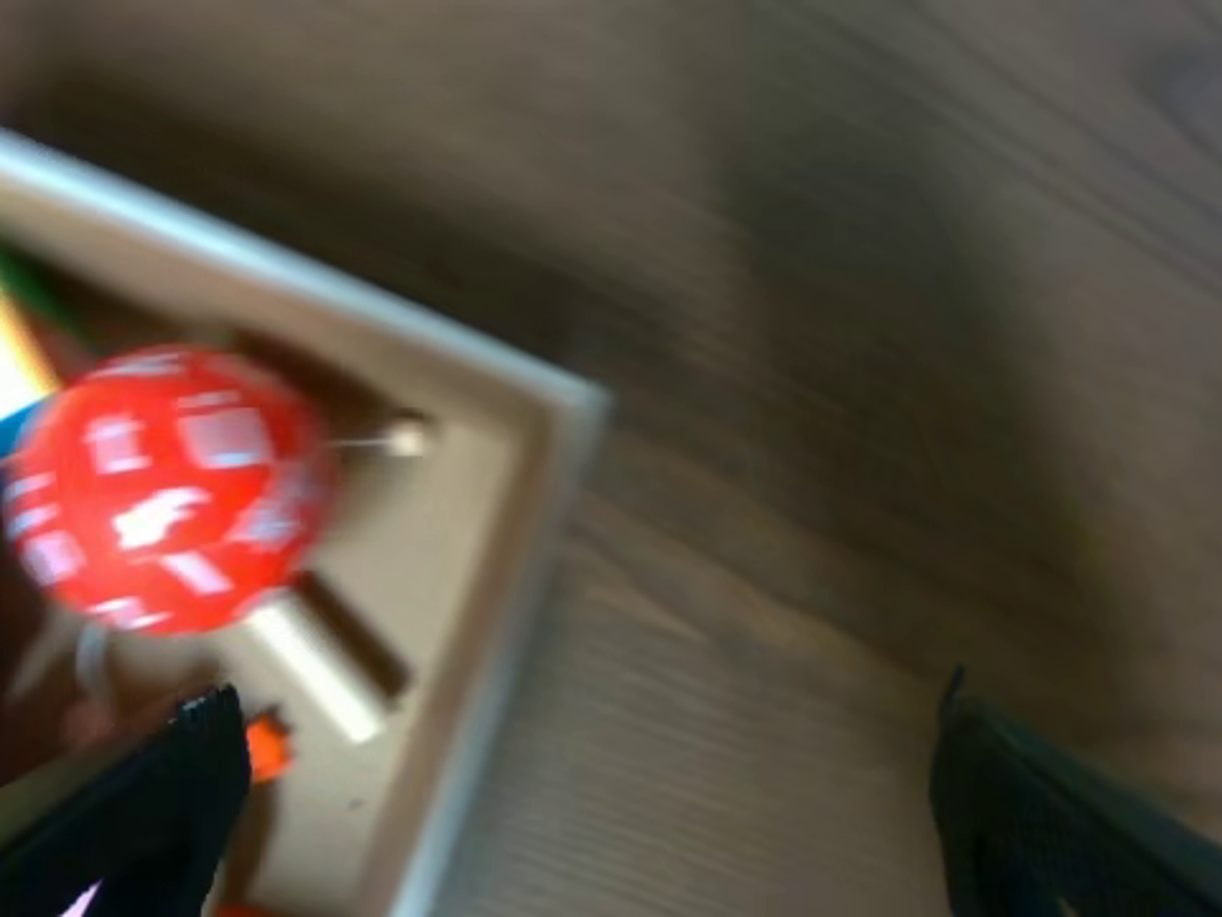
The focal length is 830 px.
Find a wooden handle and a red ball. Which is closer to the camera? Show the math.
Wooden handle: pixel (344, 691), depth ≈ 22.8 cm
Red ball: pixel (169, 469), depth ≈ 15.4 cm
Comparison: 15.4 < 22.8
Closer to the camera: red ball
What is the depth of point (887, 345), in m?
0.274
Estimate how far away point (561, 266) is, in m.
0.254
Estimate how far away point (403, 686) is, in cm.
23.1
